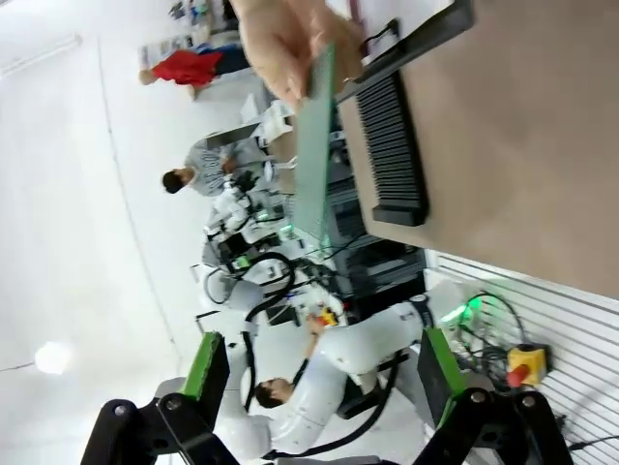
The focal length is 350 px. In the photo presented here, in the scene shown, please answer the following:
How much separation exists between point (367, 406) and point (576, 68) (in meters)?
2.67

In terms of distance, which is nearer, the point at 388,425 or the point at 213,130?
the point at 388,425

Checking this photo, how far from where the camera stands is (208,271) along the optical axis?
0.82 meters

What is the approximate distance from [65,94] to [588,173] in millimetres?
5144

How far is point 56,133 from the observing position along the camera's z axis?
3.53 metres

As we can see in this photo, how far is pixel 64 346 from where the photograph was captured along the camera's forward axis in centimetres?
375.4

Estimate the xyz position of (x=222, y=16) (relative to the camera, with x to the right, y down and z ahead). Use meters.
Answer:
(-1.190, -3.002, 3.948)

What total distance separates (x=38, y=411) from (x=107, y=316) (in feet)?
5.62

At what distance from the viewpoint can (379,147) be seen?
752mm

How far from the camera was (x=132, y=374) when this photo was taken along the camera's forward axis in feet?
13.63

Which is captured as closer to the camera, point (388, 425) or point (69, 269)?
point (388, 425)

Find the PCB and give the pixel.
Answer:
(314, 145)

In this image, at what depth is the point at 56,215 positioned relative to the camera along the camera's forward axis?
3636 millimetres

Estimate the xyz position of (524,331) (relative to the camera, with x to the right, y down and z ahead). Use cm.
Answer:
(48.6, 21.1, 66.9)

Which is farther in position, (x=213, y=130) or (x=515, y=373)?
(x=213, y=130)

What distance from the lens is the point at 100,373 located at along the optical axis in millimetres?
4007

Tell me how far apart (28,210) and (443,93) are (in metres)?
4.88

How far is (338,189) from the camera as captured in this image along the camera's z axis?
199.2 centimetres
